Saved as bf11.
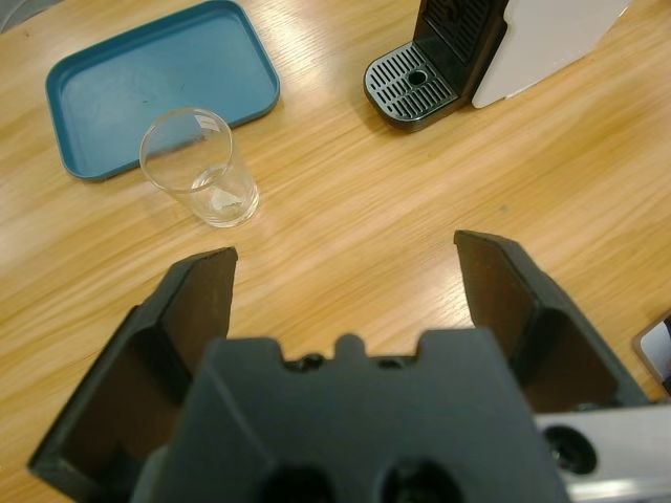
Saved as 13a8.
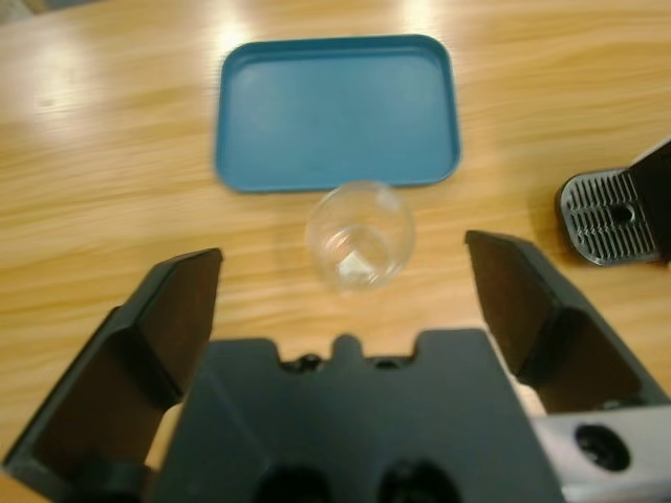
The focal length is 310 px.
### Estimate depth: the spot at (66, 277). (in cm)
28.7 centimetres

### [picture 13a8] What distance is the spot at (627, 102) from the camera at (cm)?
31.7 centimetres

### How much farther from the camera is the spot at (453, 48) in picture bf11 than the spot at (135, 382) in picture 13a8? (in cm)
21.4 centimetres

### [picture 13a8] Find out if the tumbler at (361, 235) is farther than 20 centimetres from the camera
yes

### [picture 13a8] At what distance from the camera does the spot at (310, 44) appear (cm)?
32.6 centimetres

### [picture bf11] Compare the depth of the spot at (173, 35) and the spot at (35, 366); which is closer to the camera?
the spot at (35, 366)

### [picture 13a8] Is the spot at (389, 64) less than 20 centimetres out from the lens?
no

